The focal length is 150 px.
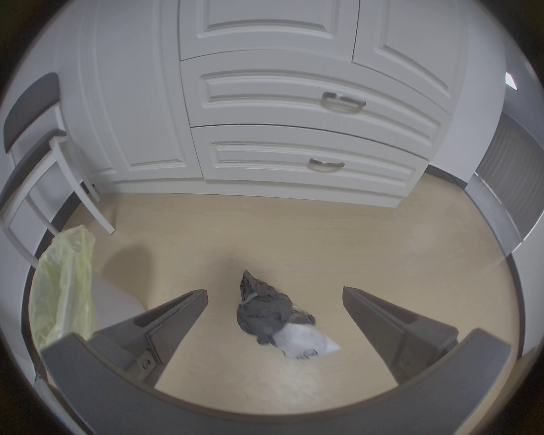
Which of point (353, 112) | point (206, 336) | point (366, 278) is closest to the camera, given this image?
point (206, 336)

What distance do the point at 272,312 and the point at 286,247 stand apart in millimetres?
211

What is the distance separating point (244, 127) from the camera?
347 mm

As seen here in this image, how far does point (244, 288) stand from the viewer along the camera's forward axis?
26.7 cm

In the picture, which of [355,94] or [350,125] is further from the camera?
[350,125]

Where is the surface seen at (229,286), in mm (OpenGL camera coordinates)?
(-104, -167, -332)

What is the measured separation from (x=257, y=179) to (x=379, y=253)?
0.465 meters

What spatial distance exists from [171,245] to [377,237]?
67.9 centimetres

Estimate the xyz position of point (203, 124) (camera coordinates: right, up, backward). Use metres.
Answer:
(-0.185, 0.255, -0.336)

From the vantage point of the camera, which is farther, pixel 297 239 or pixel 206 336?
pixel 297 239

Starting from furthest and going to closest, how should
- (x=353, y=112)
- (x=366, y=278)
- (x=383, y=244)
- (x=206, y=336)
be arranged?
1. (x=383, y=244)
2. (x=366, y=278)
3. (x=353, y=112)
4. (x=206, y=336)

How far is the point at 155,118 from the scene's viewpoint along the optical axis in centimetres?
30.6

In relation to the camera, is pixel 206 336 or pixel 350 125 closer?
pixel 206 336

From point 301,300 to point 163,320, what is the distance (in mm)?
329

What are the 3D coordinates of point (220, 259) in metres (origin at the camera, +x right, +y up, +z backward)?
(-0.139, -0.113, -0.378)

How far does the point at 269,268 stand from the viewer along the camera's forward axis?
36.8 centimetres

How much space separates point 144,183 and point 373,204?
0.979 meters

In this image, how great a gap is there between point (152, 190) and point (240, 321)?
2.100ft

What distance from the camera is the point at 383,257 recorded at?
393 mm

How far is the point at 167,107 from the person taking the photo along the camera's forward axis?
29.0 cm

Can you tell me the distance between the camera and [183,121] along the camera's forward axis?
0.325 meters

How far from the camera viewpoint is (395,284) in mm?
331

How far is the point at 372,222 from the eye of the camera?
0.489 meters
